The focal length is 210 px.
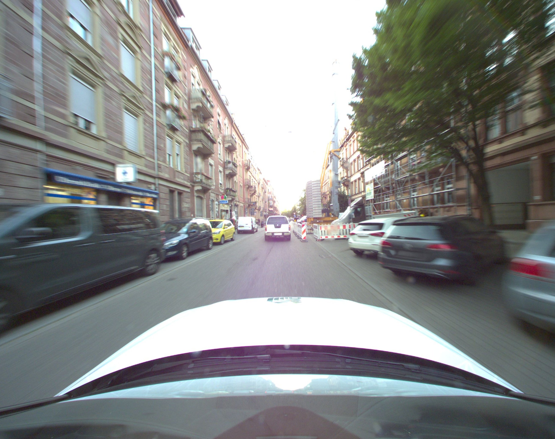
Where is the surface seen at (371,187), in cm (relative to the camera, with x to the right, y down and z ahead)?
(1177, -398, 2702)

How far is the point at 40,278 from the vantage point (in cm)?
315

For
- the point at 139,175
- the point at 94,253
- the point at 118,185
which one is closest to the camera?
the point at 94,253

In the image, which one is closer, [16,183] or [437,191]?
[16,183]

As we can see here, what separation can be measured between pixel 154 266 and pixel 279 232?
878 centimetres

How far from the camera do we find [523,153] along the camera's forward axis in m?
10.6

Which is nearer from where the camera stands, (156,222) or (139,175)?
(156,222)

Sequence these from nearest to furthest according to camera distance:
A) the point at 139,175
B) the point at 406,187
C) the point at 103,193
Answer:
the point at 103,193 < the point at 139,175 < the point at 406,187

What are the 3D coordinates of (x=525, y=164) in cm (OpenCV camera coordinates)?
(1373, -300, 1166)

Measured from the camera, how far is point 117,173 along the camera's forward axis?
9.53 metres

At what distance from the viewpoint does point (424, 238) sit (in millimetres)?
4364

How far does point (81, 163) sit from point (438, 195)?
21.4 m

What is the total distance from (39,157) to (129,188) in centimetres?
376

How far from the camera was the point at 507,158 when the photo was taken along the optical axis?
1133cm

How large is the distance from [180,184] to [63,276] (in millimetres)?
12637

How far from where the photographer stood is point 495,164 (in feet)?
39.5

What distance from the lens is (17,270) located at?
9.46 feet

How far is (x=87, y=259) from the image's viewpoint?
3.93m

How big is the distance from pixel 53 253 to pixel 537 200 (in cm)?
1746

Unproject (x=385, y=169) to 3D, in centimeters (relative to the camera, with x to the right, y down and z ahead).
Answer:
(1299, -603, 2581)

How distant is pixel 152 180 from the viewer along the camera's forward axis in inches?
482

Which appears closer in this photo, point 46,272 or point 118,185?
point 46,272

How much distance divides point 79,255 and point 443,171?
19039 millimetres
